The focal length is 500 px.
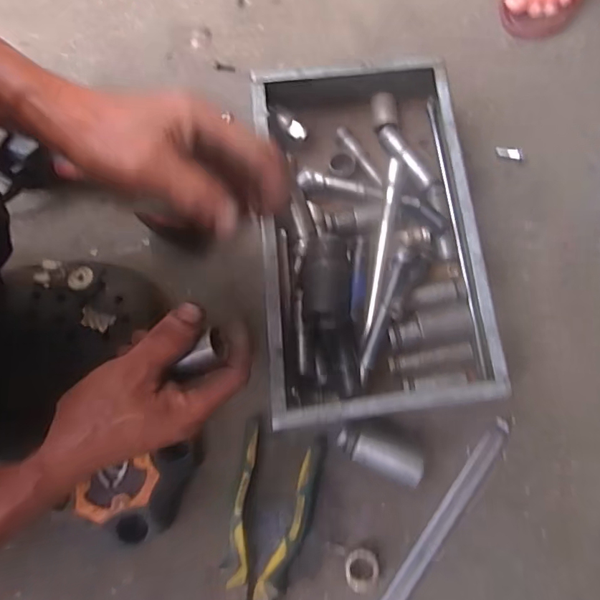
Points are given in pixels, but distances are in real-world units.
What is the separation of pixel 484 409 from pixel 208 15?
57.0 centimetres

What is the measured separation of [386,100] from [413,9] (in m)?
0.169

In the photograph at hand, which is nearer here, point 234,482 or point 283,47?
point 234,482

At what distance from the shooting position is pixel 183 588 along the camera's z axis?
45.2cm

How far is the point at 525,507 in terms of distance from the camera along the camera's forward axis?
45.9 cm

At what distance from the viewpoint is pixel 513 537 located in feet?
1.491

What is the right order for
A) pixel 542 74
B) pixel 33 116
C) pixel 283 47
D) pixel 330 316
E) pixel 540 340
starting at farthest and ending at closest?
pixel 283 47, pixel 542 74, pixel 540 340, pixel 330 316, pixel 33 116

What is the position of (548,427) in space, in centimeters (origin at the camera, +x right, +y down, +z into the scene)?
(23.5, 11.8, 45.7)

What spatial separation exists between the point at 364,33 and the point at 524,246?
33.0cm

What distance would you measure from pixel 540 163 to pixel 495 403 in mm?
268

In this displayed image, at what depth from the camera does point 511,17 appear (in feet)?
1.815

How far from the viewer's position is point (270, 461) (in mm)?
486

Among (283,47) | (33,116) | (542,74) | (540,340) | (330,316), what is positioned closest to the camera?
(33,116)

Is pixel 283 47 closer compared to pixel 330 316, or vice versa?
pixel 330 316

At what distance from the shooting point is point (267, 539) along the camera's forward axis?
468mm

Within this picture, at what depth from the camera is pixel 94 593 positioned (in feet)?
1.512

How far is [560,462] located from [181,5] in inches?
26.64

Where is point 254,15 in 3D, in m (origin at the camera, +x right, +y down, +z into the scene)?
(-0.055, -0.366, 0.624)

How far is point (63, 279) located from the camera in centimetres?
47.5

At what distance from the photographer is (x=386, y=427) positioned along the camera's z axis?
456 millimetres

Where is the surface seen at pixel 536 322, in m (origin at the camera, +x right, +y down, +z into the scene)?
(0.245, 0.021, 0.493)

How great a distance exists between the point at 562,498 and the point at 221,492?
1.012ft

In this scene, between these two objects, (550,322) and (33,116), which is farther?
(550,322)
